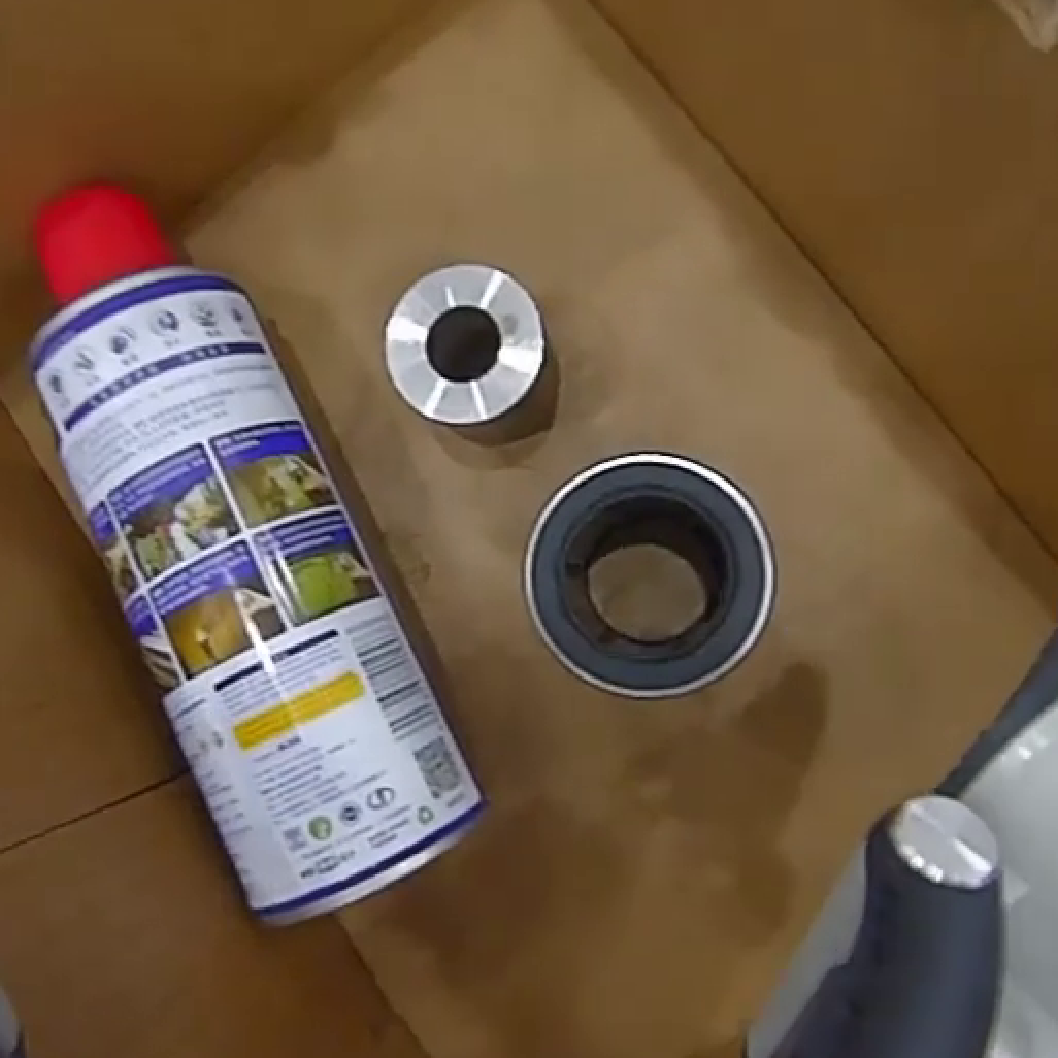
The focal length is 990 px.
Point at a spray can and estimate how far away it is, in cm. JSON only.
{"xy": [250, 574], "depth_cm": 23.0}
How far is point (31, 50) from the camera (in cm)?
21.4
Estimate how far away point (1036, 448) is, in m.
0.217
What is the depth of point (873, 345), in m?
0.261
